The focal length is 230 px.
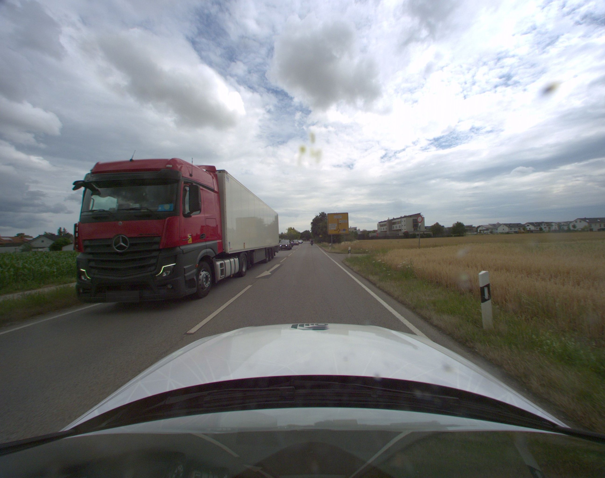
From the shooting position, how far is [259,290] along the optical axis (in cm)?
668

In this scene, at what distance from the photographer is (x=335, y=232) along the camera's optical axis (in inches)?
1489

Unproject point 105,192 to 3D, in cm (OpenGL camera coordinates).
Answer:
(-525, 116, -591)

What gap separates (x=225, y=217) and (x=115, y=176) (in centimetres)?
309

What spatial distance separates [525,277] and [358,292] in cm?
388

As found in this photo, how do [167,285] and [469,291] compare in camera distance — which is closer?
[167,285]

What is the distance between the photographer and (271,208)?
17762 millimetres

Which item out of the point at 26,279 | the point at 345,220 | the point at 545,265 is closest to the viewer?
the point at 545,265

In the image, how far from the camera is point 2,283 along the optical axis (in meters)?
9.83

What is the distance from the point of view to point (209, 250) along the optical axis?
6.48 metres

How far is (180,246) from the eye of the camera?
5569 millimetres

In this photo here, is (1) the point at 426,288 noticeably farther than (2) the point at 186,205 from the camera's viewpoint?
No

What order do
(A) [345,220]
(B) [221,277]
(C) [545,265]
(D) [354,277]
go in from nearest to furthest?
(C) [545,265] < (B) [221,277] < (D) [354,277] < (A) [345,220]

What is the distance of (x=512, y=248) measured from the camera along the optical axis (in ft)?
38.3

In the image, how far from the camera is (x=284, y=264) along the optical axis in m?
14.1

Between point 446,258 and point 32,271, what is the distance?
1870cm

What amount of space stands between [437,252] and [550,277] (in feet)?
22.6

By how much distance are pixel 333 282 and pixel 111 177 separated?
7040 mm

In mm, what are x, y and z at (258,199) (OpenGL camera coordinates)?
(-2814, 2202, -13111)

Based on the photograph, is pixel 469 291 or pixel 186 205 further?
pixel 186 205

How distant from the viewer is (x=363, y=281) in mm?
7980

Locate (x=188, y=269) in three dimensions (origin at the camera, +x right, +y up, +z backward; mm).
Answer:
(-2966, -779, -5672)

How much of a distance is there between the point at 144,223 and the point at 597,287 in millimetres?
9133
